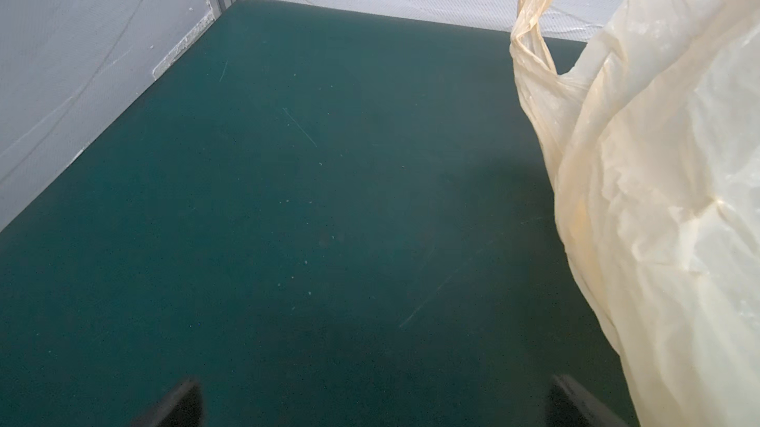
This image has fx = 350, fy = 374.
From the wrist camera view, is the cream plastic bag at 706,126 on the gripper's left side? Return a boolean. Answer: false
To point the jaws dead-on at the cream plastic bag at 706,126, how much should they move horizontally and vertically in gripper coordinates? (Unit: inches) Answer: right by 3.4 inches, up by 2.5 inches
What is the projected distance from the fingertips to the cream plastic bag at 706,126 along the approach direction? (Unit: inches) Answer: 1.1 inches
